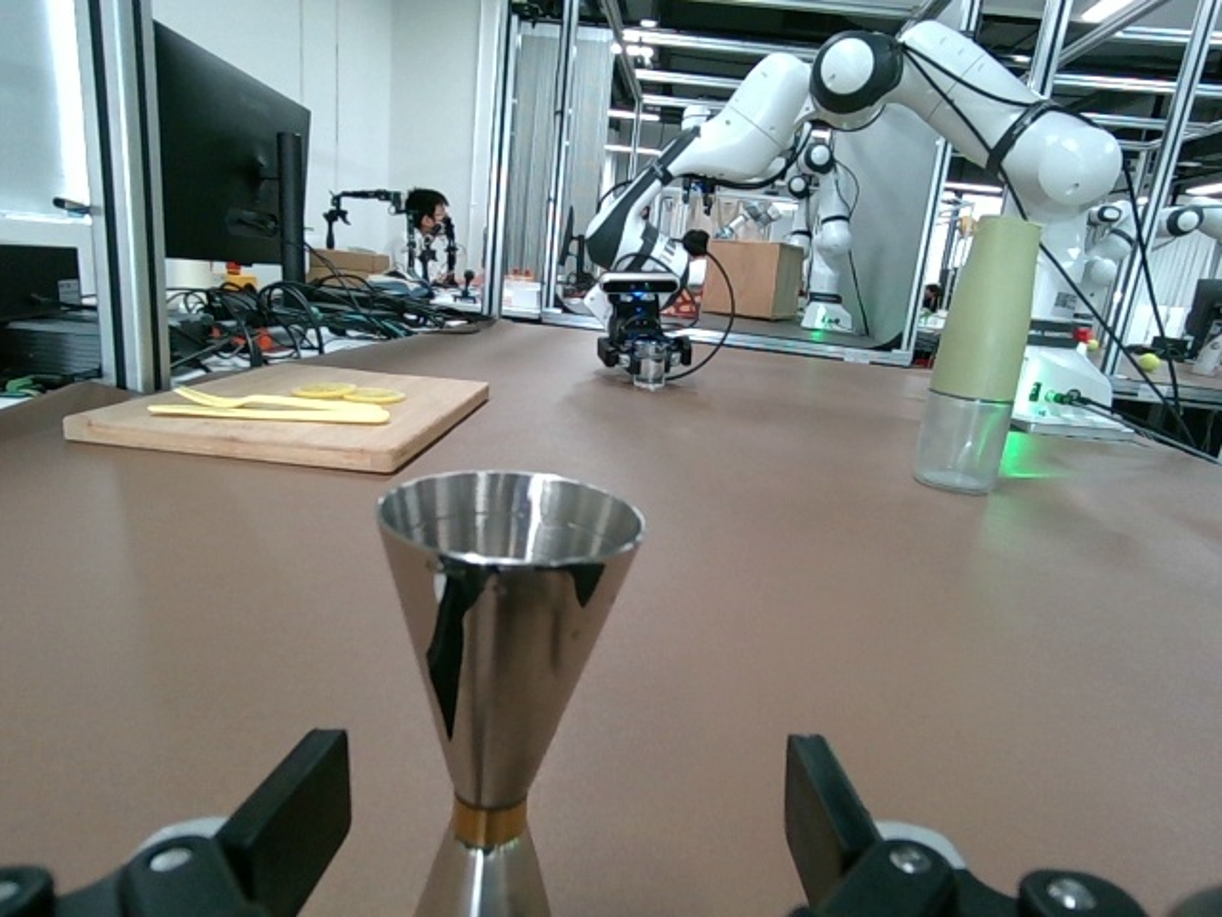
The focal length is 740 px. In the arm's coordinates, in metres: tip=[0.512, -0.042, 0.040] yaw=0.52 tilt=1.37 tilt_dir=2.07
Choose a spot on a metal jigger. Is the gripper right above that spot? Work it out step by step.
Metal jigger: at (510, 562)
Going straight down, the gripper lands at: (571, 746)
Gap right in the picture ≈ -0.010 m
Gap up in the picture ≈ -0.040 m (measured parallel to the ground, though from here the point appears above the landing spot)
Picture right, in the arm's axes = (cos(yaw), sin(yaw)) = (cos(0.52), sin(0.52)) = (0.868, 0.497)
Picture up, in the arm's axes = (-sin(yaw), cos(yaw)) = (-0.497, 0.868)
Move = gap right · picture right + gap up · picture up = -0.010 · (0.868, 0.497) + (-0.040) · (-0.497, 0.868) = (0.011, -0.040) m
Target = tip + move = (0.512, -0.042) + (0.011, -0.040) = (0.523, -0.082) m
Distance to move = √(0.011² + (-0.040)²) = 0.041 m
Lined up (within 0.02 m)? 0.041 ≥ 0.02, so no
